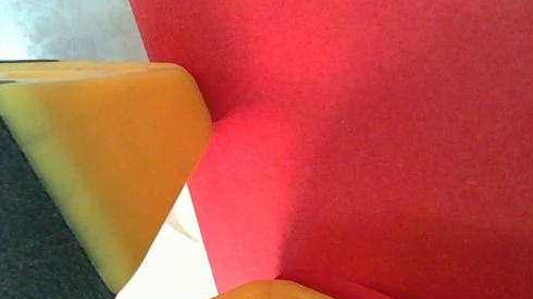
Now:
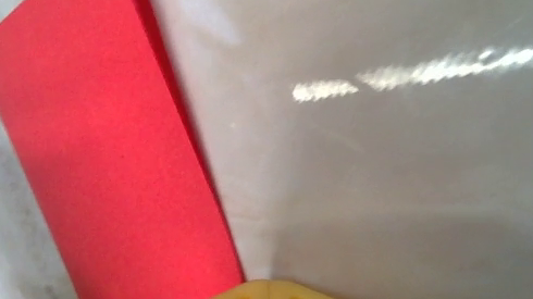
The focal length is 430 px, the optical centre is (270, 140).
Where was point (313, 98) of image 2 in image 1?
moved
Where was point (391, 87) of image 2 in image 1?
moved
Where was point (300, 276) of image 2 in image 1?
moved
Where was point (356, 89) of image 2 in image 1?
moved
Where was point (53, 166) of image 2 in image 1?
out of view
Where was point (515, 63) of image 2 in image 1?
out of view
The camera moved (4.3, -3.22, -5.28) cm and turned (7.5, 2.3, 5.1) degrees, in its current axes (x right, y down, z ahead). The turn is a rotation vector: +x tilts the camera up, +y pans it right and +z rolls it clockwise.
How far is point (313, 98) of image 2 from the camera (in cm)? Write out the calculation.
Match in image 1: it moved, so can't triangulate
Estimated depth ≈ 7.6 cm
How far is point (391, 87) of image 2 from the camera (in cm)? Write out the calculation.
Match in image 1: it moved, so can't triangulate
Estimated depth ≈ 6.7 cm
